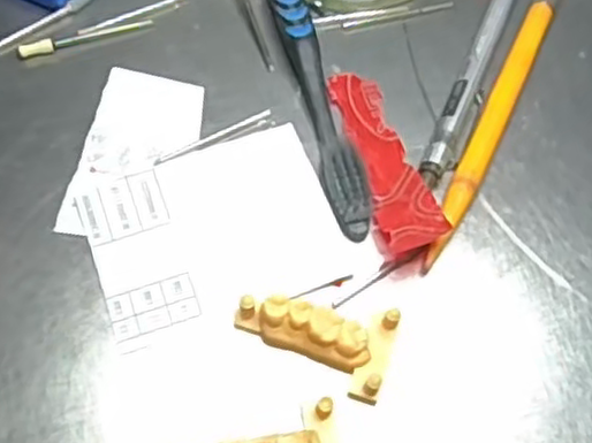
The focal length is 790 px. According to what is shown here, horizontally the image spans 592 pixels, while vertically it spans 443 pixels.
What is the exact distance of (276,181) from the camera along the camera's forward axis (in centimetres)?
25.9

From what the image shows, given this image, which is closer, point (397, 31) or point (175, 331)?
point (175, 331)

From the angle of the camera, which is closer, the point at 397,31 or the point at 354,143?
the point at 354,143

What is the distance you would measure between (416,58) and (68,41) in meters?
0.126

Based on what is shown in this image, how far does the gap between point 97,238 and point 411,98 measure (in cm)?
11.7

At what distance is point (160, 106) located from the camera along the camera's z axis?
0.269 m

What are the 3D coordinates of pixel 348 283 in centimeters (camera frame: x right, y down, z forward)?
(1.6, 1.9, 24.7)

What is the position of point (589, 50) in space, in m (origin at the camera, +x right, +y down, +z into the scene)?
(0.106, -0.062, 0.289)

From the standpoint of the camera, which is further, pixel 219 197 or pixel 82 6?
pixel 82 6

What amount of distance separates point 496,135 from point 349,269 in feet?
0.223

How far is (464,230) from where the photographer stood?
0.837 feet

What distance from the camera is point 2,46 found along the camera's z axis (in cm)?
28.0

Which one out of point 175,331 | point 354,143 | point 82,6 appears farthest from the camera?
point 82,6

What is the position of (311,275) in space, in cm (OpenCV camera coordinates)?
(0.5, 1.7, 24.7)

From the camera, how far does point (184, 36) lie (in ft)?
0.941

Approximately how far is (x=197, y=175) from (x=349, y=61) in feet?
0.233

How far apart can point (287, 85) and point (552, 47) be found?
0.317 ft

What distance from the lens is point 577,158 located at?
0.886ft

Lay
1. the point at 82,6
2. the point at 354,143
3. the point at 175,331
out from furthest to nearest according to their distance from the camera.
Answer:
the point at 82,6, the point at 354,143, the point at 175,331

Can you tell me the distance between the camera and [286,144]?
26.5 cm

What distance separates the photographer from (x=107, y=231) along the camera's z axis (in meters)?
0.248

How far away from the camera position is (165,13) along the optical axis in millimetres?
292

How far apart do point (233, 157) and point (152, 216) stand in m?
0.034
